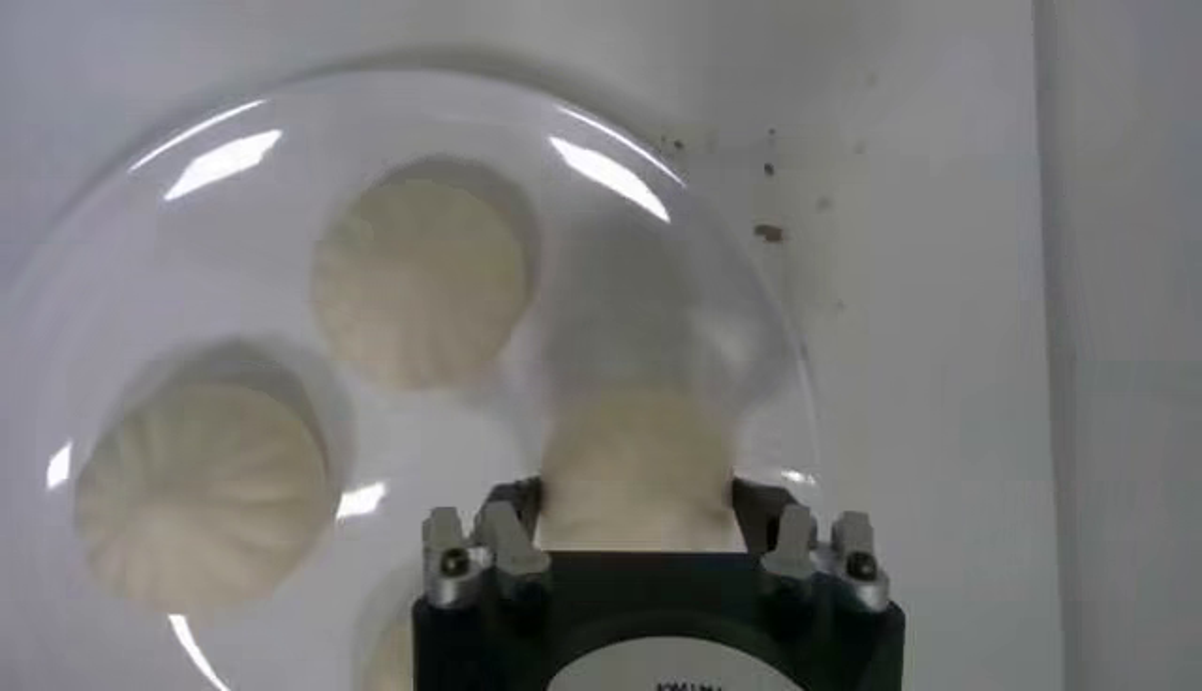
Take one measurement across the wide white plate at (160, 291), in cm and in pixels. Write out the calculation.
Real size ≈ 18.5 cm
Opposite edges: (239, 104), (418, 558)
Size in pixels = sqrt((418 - 239)^2 + (558 - 104)^2) = 488 px
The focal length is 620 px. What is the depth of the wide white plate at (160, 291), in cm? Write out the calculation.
Distance = focal length * real size / size in pixels = 620 * 18.5 / 488 = 23.5 cm
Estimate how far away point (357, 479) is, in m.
0.25
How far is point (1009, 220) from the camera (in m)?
0.30
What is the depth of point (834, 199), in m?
0.29
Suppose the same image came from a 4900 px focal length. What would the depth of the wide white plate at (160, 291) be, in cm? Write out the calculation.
Distance = focal length * real size / size in pixels = 4900 * 18.5 / 488 = 185.8 cm
